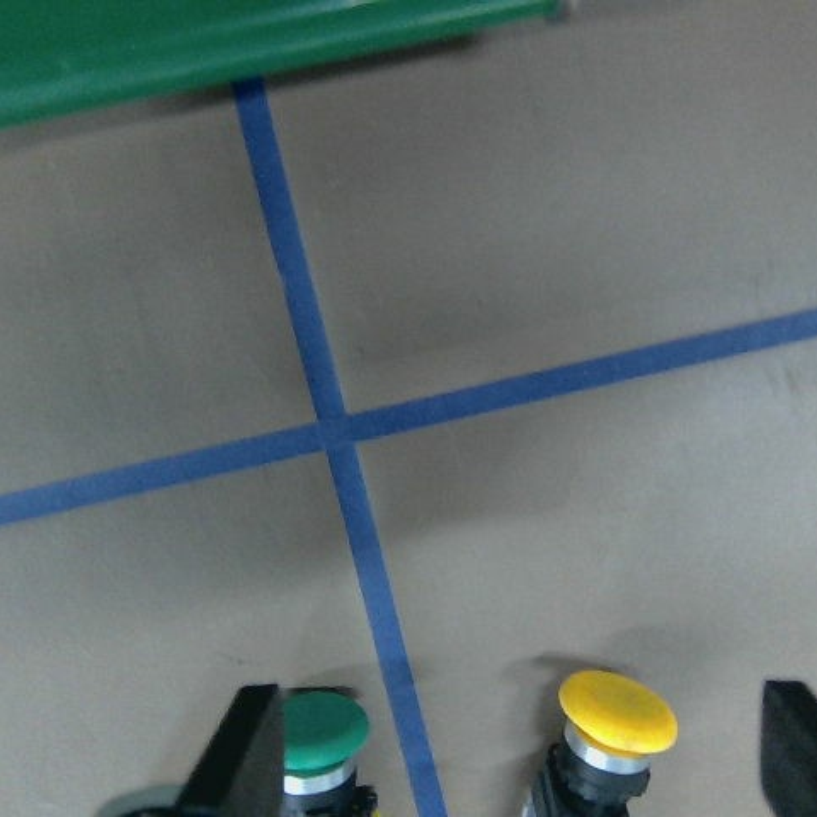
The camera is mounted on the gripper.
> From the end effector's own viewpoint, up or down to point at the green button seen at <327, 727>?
down
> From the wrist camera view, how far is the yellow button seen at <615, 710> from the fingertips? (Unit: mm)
113 mm
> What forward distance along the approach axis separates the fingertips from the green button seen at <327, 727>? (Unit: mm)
88 mm
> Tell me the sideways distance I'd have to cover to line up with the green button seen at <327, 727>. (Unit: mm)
57 mm to the left
